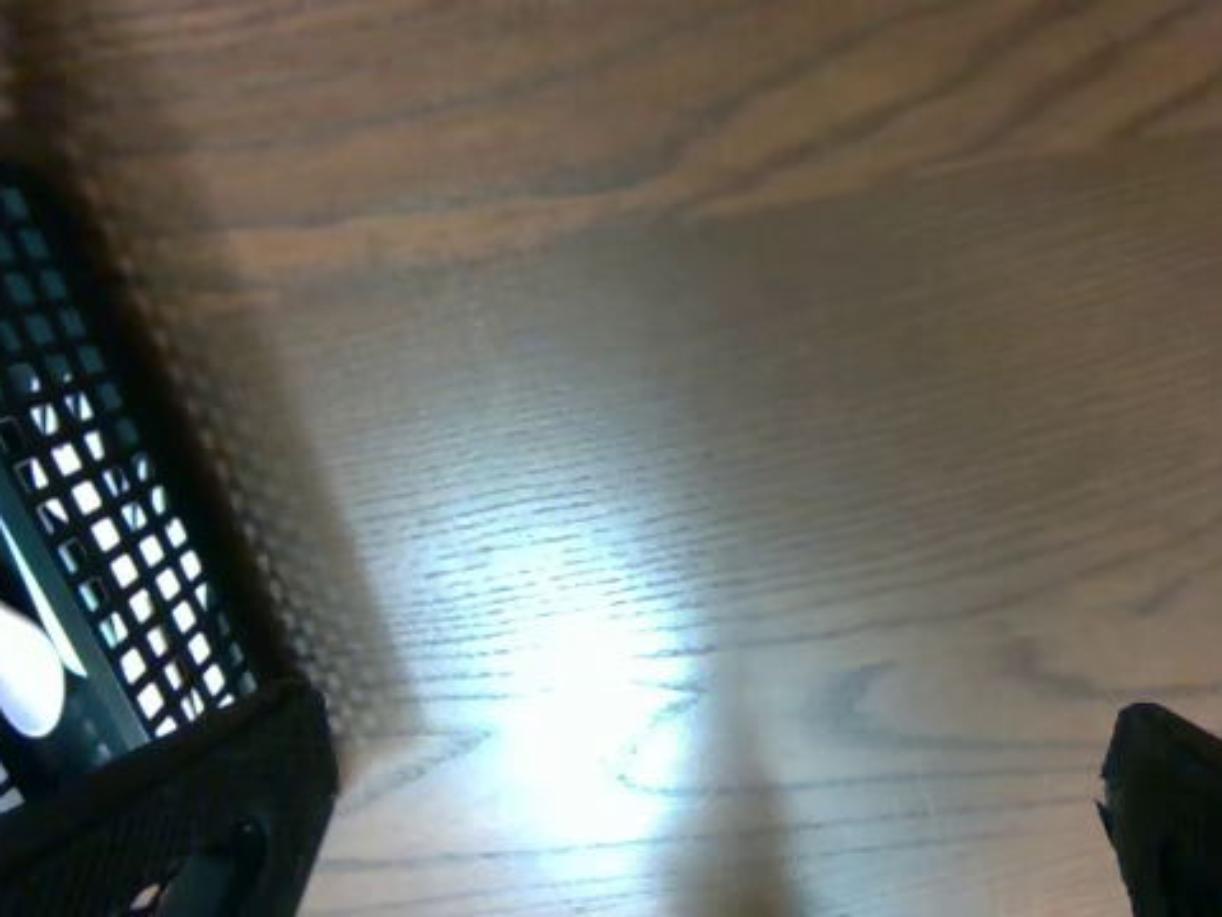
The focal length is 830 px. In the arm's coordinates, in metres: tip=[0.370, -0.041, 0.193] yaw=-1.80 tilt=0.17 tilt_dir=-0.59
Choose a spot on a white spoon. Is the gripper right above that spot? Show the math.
White spoon: at (8, 648)
Going straight down, the gripper lands at: (677, 401)
Gap right in the picture ≈ -0.245 m
Gap up in the picture ≈ -0.088 m
Picture right, in the arm's axes = (cos(yaw), sin(yaw)) = (cos(-1.80), sin(-1.80)) = (-0.227, -0.974)
Picture up, in the arm's axes = (-sin(yaw), cos(yaw)) = (0.974, -0.227)
Move = gap right * picture right + gap up * picture up = -0.245 * (-0.227, -0.974) + (-0.088) * (0.974, -0.227) = (-0.030, 0.259) m
Target = tip + move = (0.370, -0.041) + (-0.030, 0.259) = (0.340, 0.218) m
Length of the move = sqrt((-0.030)^2 + 0.259^2) = 0.261 m
Lined up (within 0.02 m)? 0.261 >= 0.02, so no
